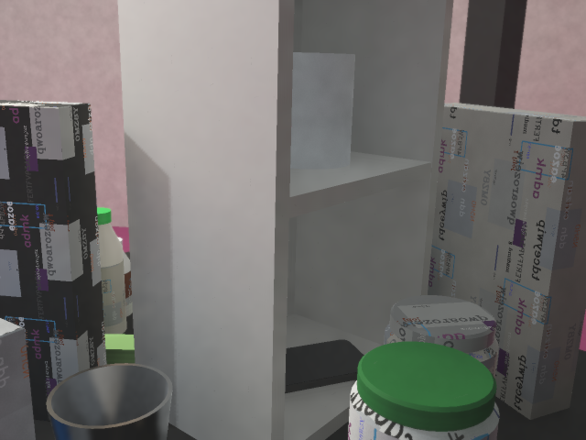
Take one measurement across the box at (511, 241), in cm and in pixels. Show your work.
Physical size ≈ 28.1 cm
Edges: (497, 397), (523, 110)
Size in pixels = √((523 − 497)² + (397 − 110)²) = 288 px
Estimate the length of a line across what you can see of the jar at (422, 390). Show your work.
Physical size ≈ 8.3 cm
Edges: (351, 390), (495, 390)
Size in pixels = 495 − 351 = 144 px
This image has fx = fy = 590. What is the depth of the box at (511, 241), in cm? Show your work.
Distance = focal length × physical size ÷ size in pixels = 590 × 28.1 ÷ 288 = 57.6 cm
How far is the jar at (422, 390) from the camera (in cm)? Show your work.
Distance = focal length × physical size ÷ size in pixels = 590 × 8.3 ÷ 144 = 34.0 cm
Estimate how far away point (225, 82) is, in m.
0.416
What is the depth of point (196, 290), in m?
0.479
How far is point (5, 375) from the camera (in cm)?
31.9
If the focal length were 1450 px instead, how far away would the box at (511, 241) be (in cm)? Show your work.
Distance = focal length × physical size ÷ size in pixels = 1450 × 28.1 ÷ 288 = 141.5 cm
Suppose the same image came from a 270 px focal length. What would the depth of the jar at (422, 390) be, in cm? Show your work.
Distance = focal length × physical size ÷ size in pixels = 270 × 8.3 ÷ 144 = 15.6 cm
